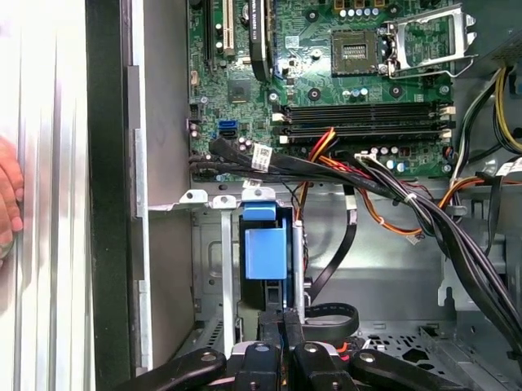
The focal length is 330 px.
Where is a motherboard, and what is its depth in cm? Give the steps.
Position in the image: (285, 71)
Endpoints: (189, 88), (451, 88)
Size in pixels = 451 − 189 = 262 px
True size ≈ 24.3 cm
Distance from the camera = focal length × true size ÷ size in pixels = 330 × 24.3 ÷ 262 = 30.6 cm
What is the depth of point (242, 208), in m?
0.173
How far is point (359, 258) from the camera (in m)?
0.318
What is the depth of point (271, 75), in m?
0.291
